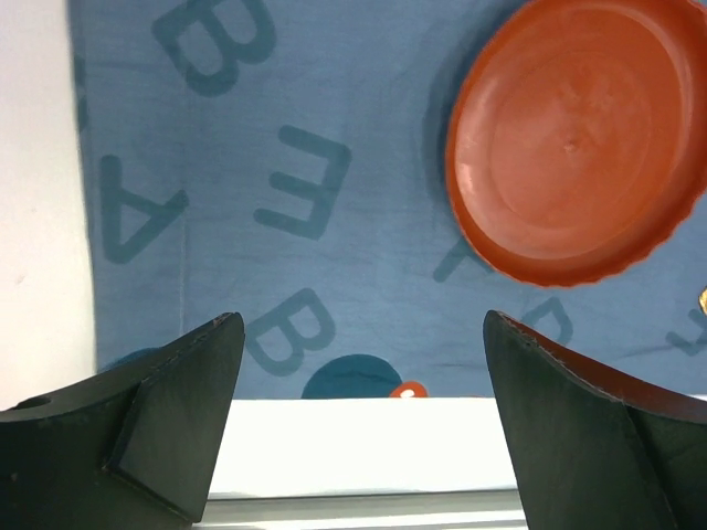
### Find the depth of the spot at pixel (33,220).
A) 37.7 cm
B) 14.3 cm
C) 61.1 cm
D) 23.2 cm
D)

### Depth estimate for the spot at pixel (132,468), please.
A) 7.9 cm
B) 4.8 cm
A)

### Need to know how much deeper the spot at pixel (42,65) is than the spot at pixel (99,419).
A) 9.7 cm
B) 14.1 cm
B)

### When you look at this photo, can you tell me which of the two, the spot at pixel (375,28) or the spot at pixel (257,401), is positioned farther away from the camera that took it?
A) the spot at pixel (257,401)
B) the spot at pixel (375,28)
A)

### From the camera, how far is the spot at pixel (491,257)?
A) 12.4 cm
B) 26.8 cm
B)

